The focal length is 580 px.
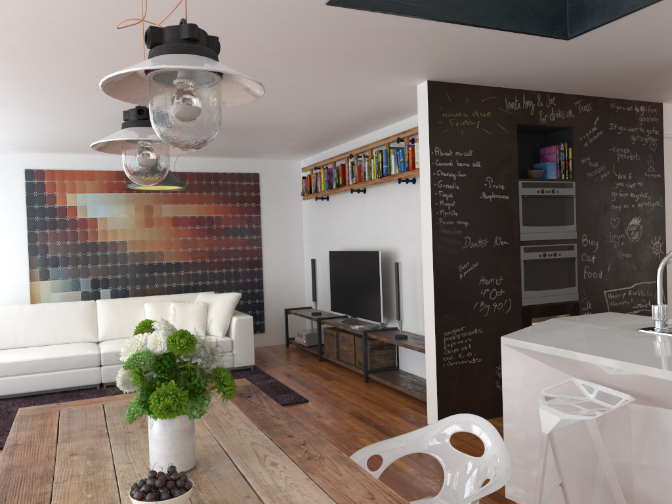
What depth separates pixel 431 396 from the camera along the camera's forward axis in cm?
427

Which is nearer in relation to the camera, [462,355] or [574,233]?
[462,355]

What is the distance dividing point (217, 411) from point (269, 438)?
39cm

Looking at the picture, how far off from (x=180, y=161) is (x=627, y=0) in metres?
5.58

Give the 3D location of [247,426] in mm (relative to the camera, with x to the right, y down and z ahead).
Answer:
(-316, 620, 2070)

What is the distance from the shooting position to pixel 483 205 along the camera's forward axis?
4.36 m

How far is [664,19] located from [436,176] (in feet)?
5.41

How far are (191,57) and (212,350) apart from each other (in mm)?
836

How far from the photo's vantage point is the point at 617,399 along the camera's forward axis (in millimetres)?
2433

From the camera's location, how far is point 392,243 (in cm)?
580

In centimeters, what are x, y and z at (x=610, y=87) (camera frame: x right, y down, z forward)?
(215, -128, 455)

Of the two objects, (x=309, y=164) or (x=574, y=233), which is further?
(x=309, y=164)

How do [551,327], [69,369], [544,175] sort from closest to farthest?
[551,327], [544,175], [69,369]

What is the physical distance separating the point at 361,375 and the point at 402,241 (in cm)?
146

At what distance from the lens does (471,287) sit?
170 inches

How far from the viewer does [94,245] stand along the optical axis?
6.94m

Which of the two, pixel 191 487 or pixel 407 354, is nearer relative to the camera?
pixel 191 487

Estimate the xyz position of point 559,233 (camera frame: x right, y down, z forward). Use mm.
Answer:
(1787, -144, 4655)

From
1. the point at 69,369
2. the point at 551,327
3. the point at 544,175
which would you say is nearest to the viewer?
the point at 551,327

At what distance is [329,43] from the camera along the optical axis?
130 inches

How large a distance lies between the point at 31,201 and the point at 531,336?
19.5 feet

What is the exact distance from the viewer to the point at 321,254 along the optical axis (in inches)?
295

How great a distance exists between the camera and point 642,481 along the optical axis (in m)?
2.35
